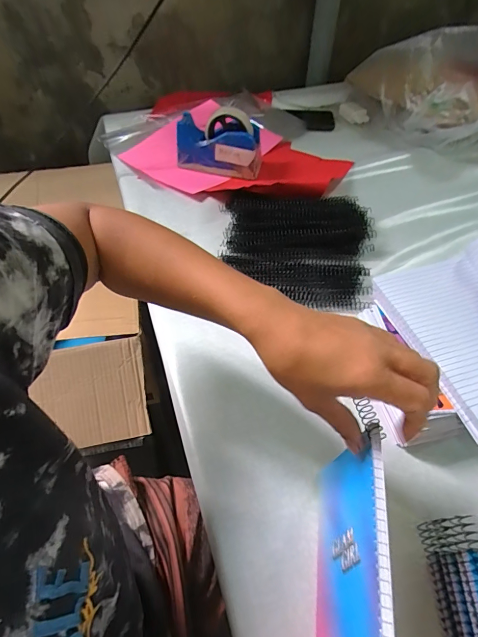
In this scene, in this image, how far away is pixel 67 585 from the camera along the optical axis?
0.22 metres

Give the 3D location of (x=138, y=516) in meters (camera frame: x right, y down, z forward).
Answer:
(-0.121, 0.239, 0.433)

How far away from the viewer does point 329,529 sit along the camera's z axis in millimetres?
311

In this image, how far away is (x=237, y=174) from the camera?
0.69 m

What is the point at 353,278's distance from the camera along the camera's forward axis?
527 millimetres

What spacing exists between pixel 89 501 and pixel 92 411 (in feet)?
1.16

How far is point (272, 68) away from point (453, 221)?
650 mm

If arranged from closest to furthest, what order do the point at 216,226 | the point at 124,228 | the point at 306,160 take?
the point at 124,228 → the point at 216,226 → the point at 306,160

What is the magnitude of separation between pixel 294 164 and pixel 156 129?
328mm

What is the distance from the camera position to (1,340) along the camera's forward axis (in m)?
0.23

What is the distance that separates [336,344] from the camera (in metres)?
0.24

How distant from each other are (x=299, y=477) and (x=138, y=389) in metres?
0.34

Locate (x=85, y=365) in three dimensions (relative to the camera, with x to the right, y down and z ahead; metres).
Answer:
(-0.260, 0.080, 0.609)

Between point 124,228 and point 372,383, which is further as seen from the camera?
point 124,228

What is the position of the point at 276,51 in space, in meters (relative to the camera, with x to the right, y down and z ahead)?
(0.098, -0.689, 0.927)

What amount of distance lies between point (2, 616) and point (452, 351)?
42.4 cm

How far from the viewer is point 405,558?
13.20 inches

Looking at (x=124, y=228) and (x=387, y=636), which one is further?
(x=124, y=228)

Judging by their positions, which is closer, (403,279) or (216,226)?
(403,279)

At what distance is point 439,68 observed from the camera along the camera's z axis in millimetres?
751

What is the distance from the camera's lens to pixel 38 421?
250 mm

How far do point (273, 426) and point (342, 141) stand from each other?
25.86 inches

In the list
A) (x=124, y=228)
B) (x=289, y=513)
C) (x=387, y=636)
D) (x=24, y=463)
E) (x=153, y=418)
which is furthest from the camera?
(x=153, y=418)
